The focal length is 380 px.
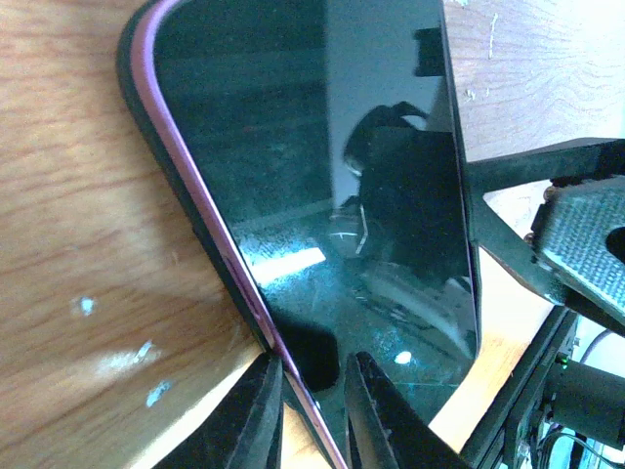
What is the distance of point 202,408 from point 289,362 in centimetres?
2.5

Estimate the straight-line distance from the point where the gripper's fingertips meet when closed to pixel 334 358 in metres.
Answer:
0.008

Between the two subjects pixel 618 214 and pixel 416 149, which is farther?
pixel 416 149

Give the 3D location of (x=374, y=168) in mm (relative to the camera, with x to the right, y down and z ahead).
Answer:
(17, -17, 97)

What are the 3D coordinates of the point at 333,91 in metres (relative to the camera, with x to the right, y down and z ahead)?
(0.005, -0.032, 0.084)

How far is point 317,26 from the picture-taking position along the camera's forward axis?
77 millimetres

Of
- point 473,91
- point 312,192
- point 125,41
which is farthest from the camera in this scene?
point 473,91

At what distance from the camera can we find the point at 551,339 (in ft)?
1.205

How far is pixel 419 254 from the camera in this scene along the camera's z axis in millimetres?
116

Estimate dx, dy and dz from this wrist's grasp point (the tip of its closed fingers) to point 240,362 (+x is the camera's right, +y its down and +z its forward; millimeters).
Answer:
(-20, -1, 6)

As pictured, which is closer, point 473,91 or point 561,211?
point 561,211

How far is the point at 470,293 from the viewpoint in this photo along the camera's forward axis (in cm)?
13.8

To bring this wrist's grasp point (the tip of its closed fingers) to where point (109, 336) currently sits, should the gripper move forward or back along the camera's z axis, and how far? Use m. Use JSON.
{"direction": "back", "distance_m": 0.019}

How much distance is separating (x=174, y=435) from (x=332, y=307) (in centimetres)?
4.9

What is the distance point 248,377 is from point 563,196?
7.8cm

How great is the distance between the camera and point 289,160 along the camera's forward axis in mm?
81

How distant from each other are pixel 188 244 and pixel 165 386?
0.033 metres

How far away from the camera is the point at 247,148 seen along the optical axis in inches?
2.96

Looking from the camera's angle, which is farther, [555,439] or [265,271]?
[555,439]

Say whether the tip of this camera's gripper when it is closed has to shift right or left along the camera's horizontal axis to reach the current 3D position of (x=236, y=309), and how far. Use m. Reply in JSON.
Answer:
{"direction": "left", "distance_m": 0.020}

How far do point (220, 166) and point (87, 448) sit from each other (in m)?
0.063

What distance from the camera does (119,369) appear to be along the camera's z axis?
0.078 metres

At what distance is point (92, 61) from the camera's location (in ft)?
0.214

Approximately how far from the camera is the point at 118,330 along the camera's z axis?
0.077 metres

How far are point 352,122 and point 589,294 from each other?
7.1 centimetres

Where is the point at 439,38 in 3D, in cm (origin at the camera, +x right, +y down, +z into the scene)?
(3.5, -5.3, 10.2)

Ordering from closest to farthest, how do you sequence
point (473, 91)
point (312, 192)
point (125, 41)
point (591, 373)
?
point (125, 41), point (312, 192), point (473, 91), point (591, 373)
